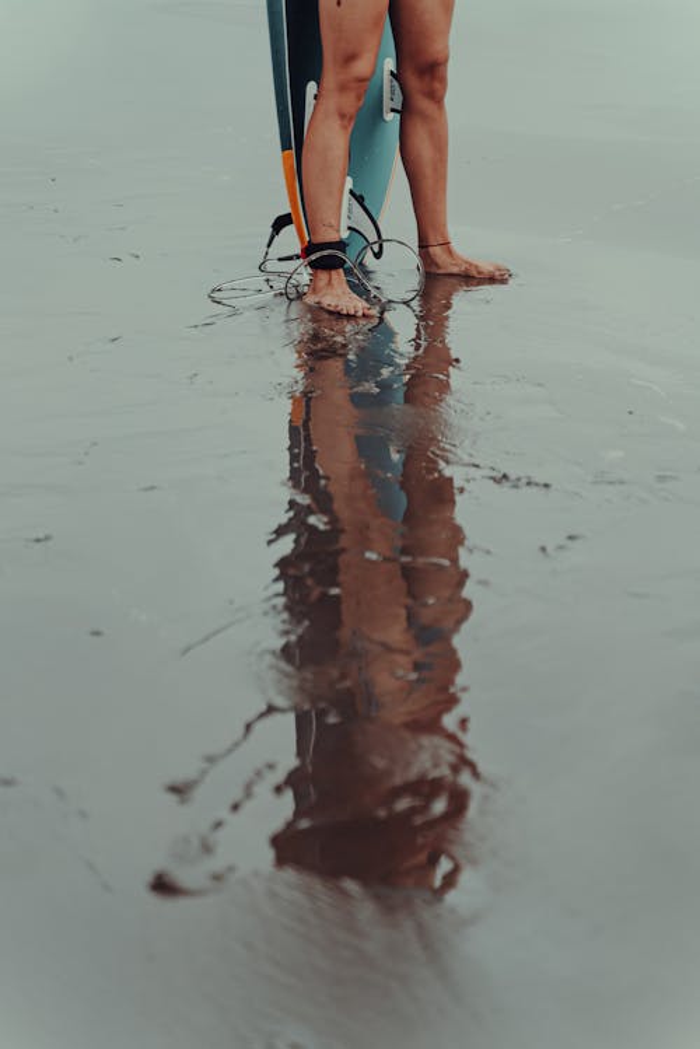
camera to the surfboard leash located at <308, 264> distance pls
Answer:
3.673 meters
